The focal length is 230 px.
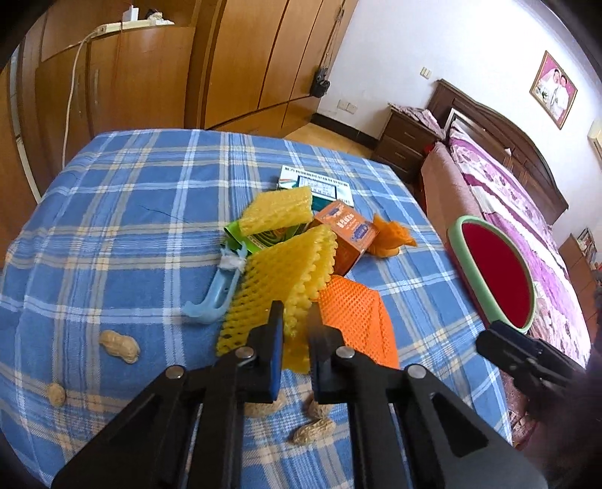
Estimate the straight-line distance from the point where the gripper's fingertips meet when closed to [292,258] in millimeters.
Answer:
31

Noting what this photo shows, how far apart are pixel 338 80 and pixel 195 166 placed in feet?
6.761

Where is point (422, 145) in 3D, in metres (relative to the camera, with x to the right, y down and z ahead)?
(0.972, -0.814, 1.491)

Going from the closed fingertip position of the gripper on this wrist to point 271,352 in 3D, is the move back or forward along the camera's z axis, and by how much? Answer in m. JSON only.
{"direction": "back", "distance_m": 0.055}

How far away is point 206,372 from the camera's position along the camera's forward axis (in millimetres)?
68

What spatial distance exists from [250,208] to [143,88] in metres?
0.646

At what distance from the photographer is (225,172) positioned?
259mm

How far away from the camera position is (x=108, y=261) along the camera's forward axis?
5.74 inches

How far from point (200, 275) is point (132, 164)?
0.194m

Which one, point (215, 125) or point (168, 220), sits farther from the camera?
point (215, 125)

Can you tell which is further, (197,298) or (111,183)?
(111,183)

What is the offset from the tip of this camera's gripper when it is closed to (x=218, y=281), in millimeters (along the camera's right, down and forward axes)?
(-58, -10, 33)

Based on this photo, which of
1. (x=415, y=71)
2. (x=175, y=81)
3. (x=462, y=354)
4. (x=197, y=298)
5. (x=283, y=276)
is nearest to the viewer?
(x=283, y=276)

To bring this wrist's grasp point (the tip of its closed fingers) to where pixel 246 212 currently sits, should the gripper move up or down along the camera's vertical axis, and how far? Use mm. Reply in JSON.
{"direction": "up", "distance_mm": 65}

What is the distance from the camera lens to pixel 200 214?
20.7 centimetres

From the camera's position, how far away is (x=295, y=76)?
3.635 ft

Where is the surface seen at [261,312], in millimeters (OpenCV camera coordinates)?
(-21, 36, 128)

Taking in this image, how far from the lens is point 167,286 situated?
15.4 cm

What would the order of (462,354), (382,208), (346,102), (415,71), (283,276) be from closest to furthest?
(283,276), (462,354), (382,208), (415,71), (346,102)

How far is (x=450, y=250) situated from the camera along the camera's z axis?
288 mm

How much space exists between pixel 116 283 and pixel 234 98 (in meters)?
0.903

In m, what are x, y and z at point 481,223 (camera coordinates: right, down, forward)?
(0.362, -0.050, 0.350)

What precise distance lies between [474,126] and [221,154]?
2.160 m

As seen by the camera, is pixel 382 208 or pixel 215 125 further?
pixel 215 125

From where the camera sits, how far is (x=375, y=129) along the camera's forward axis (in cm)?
187.3

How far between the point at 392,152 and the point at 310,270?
1861 millimetres

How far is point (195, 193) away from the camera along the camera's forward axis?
223 millimetres
